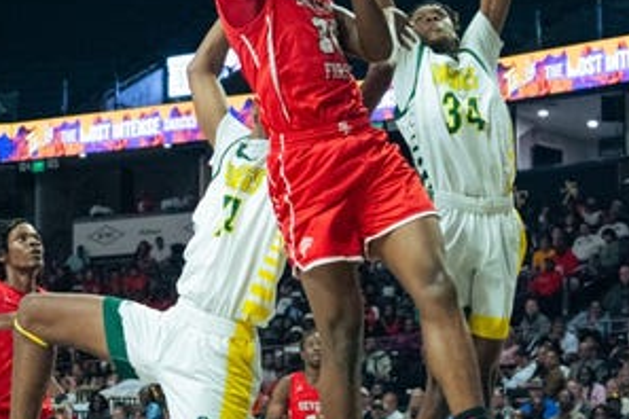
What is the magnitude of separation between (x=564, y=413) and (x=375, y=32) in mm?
12832

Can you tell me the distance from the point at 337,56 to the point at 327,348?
121 centimetres

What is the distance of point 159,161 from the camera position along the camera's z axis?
131ft

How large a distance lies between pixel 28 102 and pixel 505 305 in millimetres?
29104

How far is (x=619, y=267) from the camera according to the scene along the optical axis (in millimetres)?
25489

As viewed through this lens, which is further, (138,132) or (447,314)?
(138,132)

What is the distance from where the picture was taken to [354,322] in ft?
23.1

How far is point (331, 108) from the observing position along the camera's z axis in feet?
23.1

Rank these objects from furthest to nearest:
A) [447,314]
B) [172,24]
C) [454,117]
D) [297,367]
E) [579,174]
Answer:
[172,24] → [579,174] → [297,367] → [454,117] → [447,314]

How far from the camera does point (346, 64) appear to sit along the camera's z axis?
7230 mm

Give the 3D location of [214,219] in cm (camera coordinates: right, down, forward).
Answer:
(-44, 4, 759)

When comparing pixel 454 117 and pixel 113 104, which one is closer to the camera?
pixel 454 117

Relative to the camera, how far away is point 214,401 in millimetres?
7294

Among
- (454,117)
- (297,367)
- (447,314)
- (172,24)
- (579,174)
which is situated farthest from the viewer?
(172,24)

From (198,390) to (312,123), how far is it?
125 cm

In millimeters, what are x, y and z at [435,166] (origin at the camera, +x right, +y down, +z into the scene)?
(579, -208, 8276)

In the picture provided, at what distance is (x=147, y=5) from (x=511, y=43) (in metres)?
11.7

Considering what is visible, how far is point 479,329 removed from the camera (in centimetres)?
797

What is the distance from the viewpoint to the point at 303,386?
13673 millimetres

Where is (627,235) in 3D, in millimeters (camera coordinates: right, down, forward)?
(4838, 407, 26699)

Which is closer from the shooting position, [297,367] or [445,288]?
[445,288]

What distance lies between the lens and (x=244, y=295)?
741cm

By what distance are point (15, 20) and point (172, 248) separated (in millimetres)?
9743
